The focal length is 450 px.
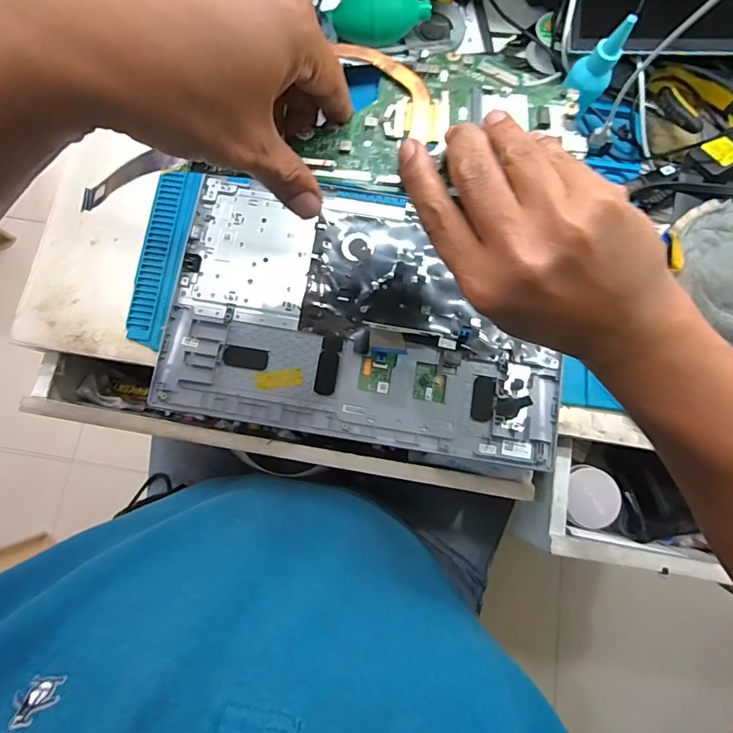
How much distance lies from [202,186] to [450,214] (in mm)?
299

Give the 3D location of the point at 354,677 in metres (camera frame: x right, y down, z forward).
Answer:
(-0.007, 0.157, 0.237)

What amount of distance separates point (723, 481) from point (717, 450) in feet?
0.064

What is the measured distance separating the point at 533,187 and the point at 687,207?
30.9 centimetres

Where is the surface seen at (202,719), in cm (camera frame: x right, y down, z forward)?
(-7.1, 15.1, 20.0)

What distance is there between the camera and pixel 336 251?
0.420 metres

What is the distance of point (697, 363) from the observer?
22.5 cm

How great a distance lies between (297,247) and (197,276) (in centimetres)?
9.9

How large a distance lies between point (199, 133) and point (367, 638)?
0.893 ft

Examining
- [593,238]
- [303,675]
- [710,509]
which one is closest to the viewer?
[593,238]

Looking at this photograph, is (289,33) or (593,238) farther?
(593,238)

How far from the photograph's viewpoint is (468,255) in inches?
8.51

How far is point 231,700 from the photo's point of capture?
8.24 inches

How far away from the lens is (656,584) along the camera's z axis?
961 millimetres

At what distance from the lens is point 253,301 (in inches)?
16.17

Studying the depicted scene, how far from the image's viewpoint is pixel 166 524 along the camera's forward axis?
0.336m

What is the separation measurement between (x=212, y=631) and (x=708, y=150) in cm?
56.7

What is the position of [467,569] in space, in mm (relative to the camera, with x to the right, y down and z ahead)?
(120, 243, 561)

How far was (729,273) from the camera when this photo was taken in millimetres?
399

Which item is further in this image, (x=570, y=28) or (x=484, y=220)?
(x=570, y=28)

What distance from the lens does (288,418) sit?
0.394 m

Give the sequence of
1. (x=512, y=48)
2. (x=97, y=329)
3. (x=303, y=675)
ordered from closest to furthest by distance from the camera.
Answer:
(x=303, y=675) → (x=97, y=329) → (x=512, y=48)

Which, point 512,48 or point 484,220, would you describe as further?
point 512,48
